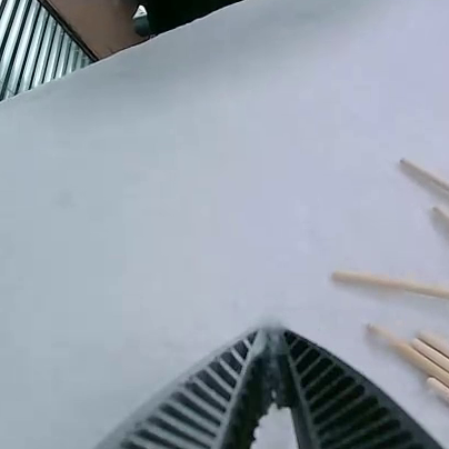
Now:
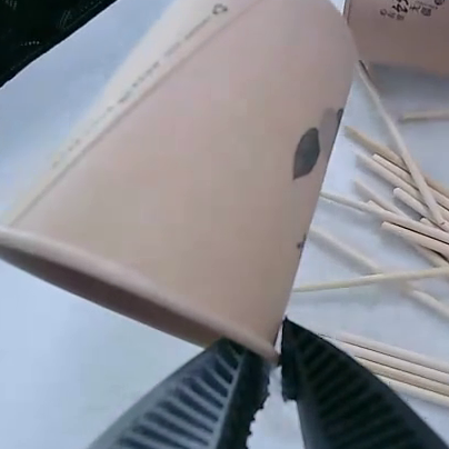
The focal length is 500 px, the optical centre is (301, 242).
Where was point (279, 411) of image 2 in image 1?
hidden
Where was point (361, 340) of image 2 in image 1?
out of view
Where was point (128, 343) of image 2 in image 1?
[222, 287]
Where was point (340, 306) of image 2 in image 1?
out of view
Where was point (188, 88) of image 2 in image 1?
out of view
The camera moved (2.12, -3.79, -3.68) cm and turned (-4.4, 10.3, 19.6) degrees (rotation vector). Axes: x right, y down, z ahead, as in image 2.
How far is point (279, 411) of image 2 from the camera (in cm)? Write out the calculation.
Match in image 1: hidden, so can't triangulate
Depth by eye ≈ 28.2 cm
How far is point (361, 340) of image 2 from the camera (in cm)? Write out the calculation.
Match in image 1: out of view, so can't triangulate
Depth by eye ≈ 28.0 cm
